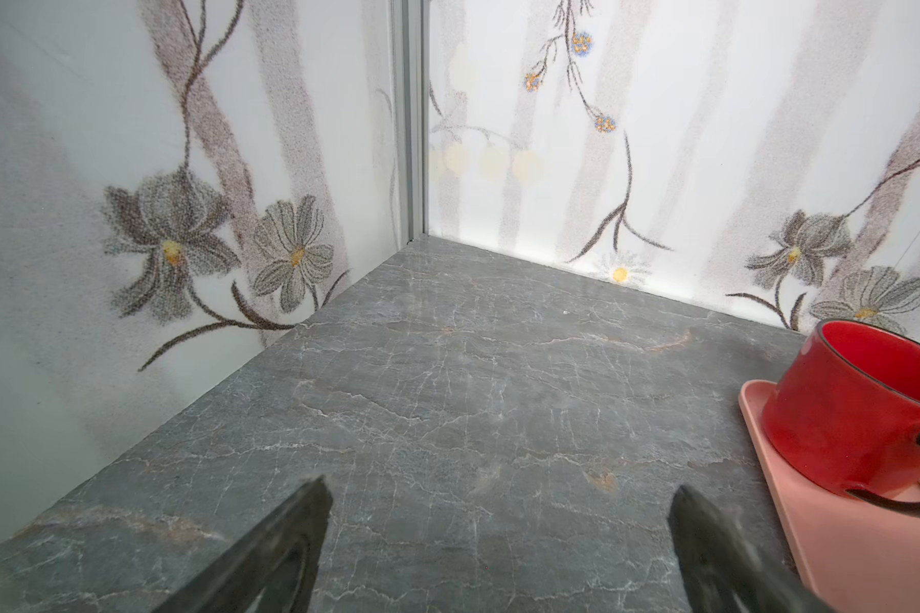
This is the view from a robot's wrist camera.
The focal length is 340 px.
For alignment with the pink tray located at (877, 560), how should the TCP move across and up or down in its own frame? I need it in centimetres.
Right: 22.5 centimetres / down: 13.1 centimetres.

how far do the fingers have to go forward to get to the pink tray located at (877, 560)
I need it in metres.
0.053 metres.

